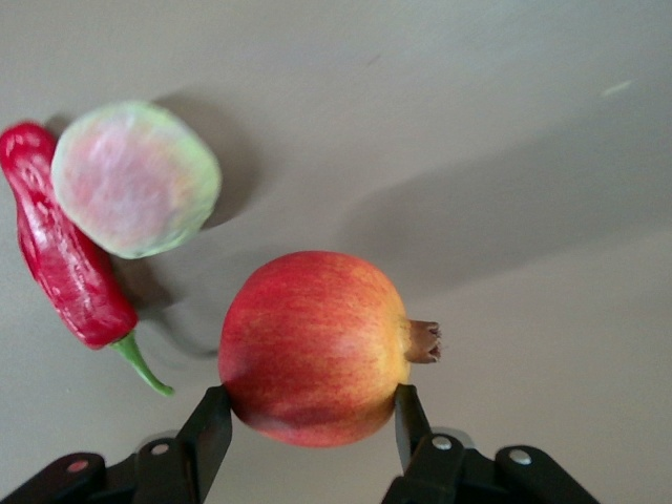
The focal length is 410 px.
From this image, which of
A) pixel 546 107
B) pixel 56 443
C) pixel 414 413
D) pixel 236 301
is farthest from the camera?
pixel 56 443

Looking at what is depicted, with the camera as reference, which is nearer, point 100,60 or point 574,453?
point 100,60

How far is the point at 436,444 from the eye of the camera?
0.111m

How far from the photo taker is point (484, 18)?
20.3 centimetres

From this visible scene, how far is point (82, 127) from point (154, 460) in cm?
15.1

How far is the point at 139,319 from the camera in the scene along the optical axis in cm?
27.6

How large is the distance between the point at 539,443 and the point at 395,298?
0.228m

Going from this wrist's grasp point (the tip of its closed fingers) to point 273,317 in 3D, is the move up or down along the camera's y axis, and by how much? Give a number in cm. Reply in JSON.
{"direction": "up", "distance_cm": 3.8}

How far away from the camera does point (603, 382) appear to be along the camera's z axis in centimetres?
27.9

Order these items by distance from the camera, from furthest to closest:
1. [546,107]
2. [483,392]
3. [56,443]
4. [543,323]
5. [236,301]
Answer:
[56,443]
[483,392]
[543,323]
[546,107]
[236,301]

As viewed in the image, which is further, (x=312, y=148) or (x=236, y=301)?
(x=312, y=148)

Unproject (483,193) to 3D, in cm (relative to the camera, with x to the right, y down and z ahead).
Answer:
(8.4, -3.5, 23.5)

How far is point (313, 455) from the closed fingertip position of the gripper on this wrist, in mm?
179

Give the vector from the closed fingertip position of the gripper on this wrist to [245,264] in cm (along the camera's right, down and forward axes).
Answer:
(-4.8, -5.3, 9.4)

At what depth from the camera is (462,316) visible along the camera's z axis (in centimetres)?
26.5

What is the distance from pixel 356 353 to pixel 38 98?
23.1 cm

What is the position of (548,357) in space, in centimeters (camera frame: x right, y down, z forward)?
(14.2, 7.0, 27.3)

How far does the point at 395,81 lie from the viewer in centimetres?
21.5

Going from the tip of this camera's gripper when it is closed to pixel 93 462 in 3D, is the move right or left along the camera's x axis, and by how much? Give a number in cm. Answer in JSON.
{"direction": "left", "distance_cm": 5.2}

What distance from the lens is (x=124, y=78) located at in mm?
220

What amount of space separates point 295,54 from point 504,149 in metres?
0.125

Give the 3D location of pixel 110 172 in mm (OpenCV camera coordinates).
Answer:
(-102, -36, 180)

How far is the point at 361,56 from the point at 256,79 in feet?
0.188

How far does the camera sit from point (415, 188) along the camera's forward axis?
23.5 centimetres

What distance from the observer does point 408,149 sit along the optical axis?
22.8 centimetres

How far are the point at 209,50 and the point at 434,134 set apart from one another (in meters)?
0.129

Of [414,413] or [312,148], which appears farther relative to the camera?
[312,148]
